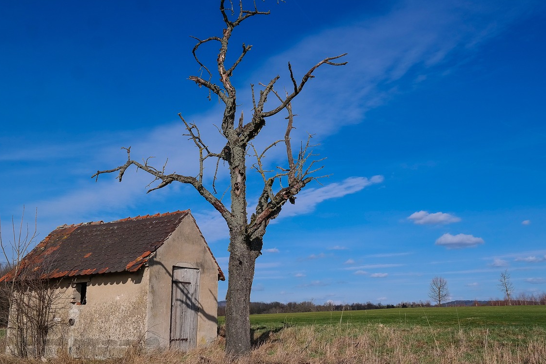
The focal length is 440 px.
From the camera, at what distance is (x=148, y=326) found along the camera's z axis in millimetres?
12399

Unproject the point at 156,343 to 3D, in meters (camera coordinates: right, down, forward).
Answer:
(-3.37, 4.70, 12.64)

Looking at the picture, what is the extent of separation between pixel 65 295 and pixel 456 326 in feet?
47.6

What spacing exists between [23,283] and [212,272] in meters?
5.81

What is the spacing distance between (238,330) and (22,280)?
6.51m

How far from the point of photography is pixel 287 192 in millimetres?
11881

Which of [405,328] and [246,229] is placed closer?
[246,229]

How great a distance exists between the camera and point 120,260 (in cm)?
1337

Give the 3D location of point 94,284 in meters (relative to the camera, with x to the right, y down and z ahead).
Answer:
(-5.58, 3.21, 13.61)

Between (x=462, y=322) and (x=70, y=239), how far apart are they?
16470 millimetres

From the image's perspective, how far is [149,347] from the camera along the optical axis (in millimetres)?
12374

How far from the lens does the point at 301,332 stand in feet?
50.7

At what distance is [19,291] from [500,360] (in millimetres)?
13665

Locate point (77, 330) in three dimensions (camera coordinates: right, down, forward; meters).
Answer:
(-6.05, 4.61, 13.49)

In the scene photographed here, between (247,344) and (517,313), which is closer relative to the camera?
(247,344)

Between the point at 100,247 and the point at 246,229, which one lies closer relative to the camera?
the point at 246,229

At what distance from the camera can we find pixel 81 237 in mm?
16285

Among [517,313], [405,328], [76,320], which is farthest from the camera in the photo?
[517,313]

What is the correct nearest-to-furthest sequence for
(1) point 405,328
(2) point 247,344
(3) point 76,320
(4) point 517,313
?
(2) point 247,344 < (3) point 76,320 < (1) point 405,328 < (4) point 517,313

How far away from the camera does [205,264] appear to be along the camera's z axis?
49.9 ft

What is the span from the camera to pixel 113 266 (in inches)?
521

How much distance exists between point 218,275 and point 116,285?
3858 millimetres

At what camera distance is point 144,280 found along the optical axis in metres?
12.8
